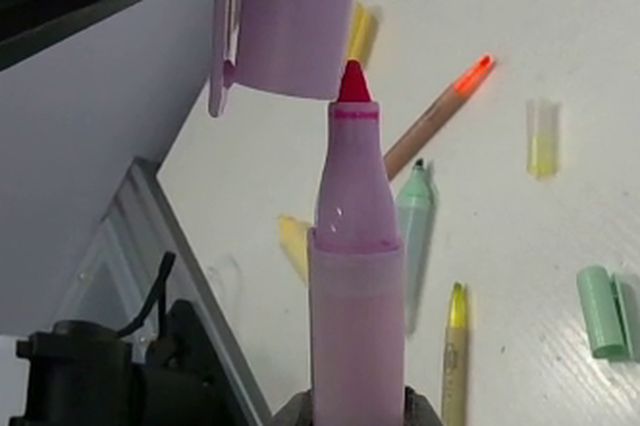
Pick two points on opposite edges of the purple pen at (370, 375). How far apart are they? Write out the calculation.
Actual size ≈ 1.4 cm
Endpoints: (313, 375), (403, 375)
Apparent size = 403 - 313 = 90 px
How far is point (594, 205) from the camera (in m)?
0.371
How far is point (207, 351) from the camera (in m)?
0.575
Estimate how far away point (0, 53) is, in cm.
11.8
